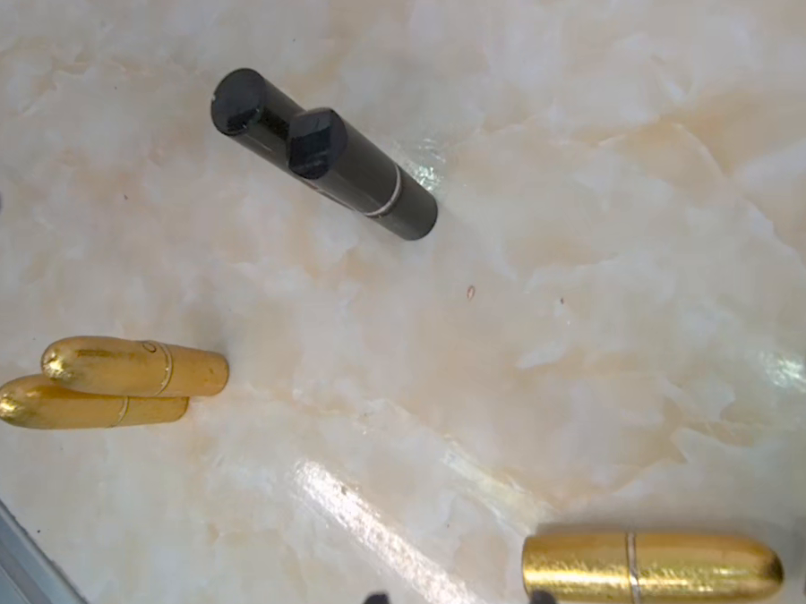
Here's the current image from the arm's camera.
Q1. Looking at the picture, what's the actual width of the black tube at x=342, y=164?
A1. ~19 millimetres

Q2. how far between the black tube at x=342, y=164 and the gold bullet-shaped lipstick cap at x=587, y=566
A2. ~130 millimetres

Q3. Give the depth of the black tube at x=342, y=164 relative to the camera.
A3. ~173 millimetres

